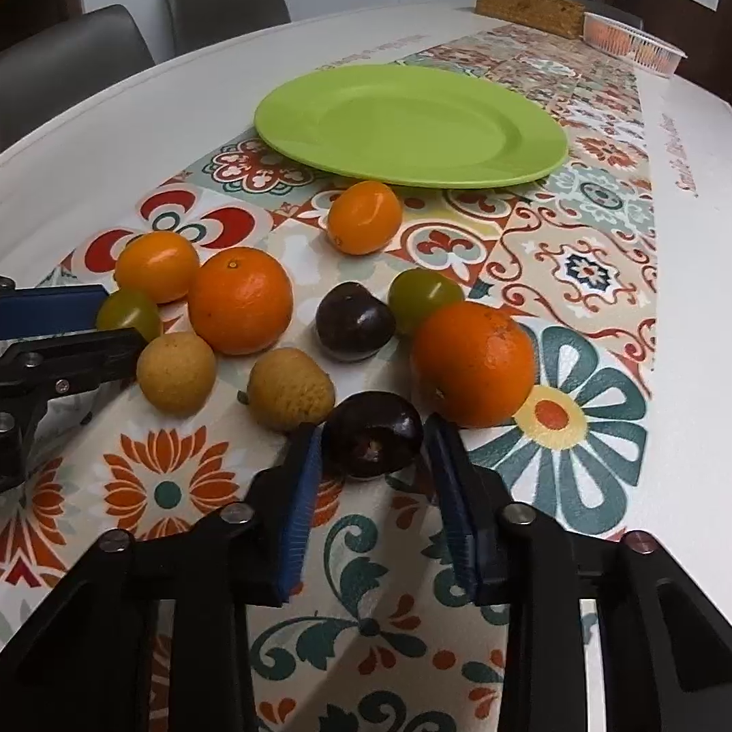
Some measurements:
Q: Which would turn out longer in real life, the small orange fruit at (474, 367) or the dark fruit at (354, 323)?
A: small orange fruit
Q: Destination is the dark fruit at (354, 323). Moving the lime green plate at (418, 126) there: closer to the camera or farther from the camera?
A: closer
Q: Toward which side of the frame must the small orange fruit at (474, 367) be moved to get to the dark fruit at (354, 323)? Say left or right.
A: left
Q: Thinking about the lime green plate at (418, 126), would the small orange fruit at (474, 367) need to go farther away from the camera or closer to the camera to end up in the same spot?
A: farther
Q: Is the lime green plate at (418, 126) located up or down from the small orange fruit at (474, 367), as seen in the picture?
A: up
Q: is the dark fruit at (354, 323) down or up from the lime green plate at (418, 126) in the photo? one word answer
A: down
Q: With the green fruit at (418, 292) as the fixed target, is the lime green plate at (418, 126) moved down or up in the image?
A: down
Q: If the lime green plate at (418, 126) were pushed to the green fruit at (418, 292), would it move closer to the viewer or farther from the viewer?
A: closer
